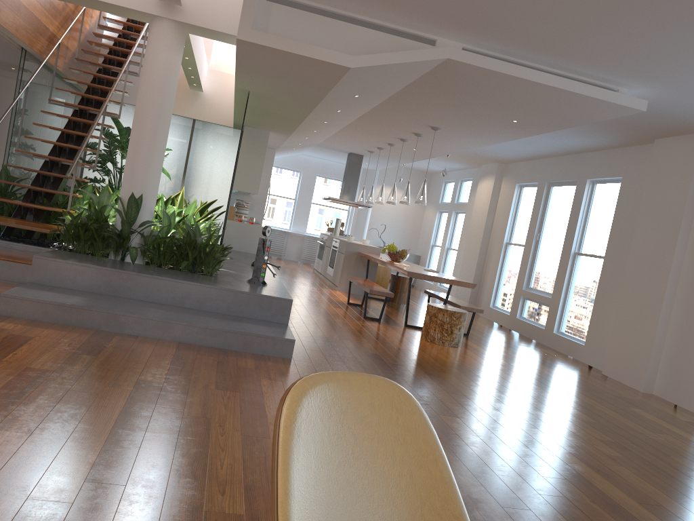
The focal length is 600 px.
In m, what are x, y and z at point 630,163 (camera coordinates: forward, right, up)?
(7.26, 3.43, 1.17)

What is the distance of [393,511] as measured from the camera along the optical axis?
53.8 inches

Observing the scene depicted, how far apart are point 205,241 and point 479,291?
20.9 feet

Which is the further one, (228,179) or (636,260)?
(228,179)

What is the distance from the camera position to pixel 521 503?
8.99ft

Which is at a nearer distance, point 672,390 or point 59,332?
point 59,332

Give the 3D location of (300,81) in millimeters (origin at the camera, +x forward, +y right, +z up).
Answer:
(5396, -417, 1603)

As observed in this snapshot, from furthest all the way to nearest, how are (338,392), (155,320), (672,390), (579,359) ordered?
(579,359), (672,390), (155,320), (338,392)

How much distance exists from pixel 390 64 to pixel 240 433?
10.0 feet

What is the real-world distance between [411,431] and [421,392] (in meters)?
3.00

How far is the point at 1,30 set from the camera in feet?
19.1

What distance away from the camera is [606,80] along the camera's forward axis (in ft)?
16.6

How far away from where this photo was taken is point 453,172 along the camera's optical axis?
13.2 metres

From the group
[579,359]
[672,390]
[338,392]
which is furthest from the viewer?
[579,359]

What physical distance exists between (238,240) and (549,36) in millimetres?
6018

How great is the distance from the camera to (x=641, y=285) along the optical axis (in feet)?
21.4

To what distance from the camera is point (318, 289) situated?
9619mm

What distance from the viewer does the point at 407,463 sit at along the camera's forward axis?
4.68 feet

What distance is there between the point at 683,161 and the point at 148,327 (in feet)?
18.0

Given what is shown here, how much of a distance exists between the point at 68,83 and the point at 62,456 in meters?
7.32

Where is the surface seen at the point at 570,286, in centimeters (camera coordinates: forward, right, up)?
(815, 304, -35)

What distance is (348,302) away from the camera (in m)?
8.51

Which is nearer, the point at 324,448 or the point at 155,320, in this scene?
the point at 324,448
